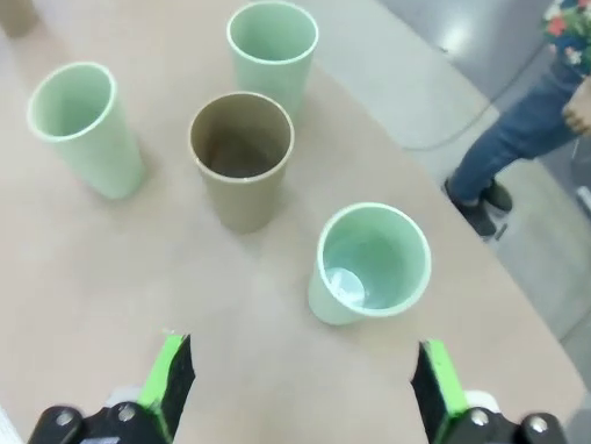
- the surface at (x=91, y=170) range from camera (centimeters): 37.8
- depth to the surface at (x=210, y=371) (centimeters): 41.5
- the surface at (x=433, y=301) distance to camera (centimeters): 45.8
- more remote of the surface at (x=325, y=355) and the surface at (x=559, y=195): surface at (x=559, y=195)
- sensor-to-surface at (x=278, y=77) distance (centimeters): 37.1
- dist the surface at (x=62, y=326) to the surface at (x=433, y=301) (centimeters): 42.9
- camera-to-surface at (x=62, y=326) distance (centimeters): 41.4
